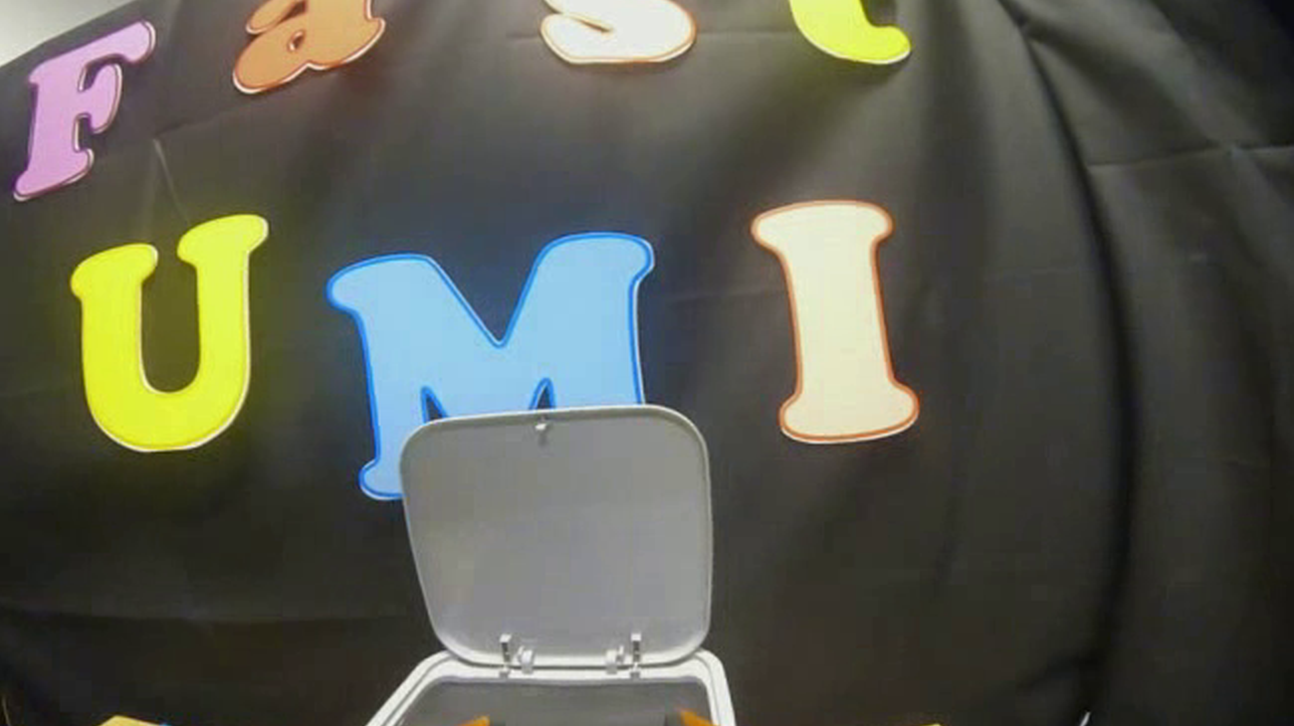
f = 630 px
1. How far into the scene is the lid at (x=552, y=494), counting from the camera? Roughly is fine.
40 centimetres.
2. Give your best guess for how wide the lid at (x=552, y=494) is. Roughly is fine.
20 centimetres.
